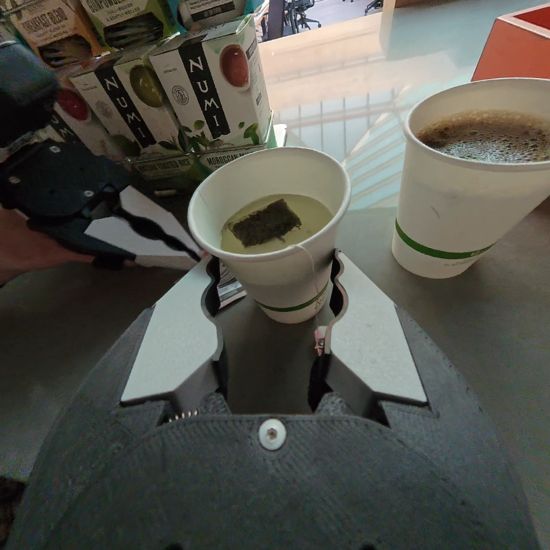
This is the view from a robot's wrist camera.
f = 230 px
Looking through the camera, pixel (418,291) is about 18.9 centimetres away.
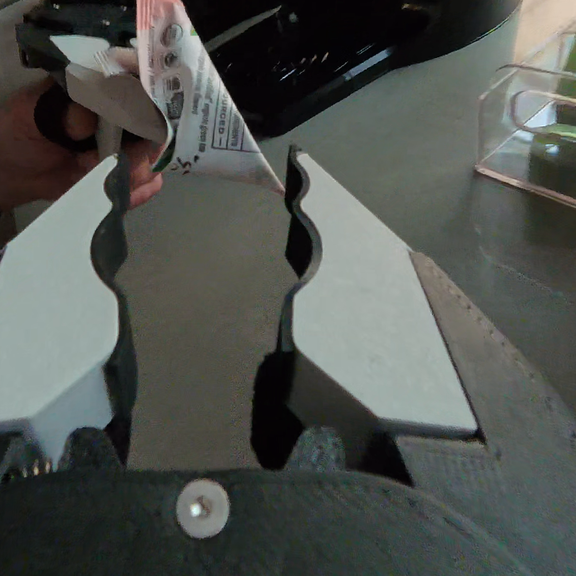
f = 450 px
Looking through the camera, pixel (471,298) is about 24.3 centimetres away.
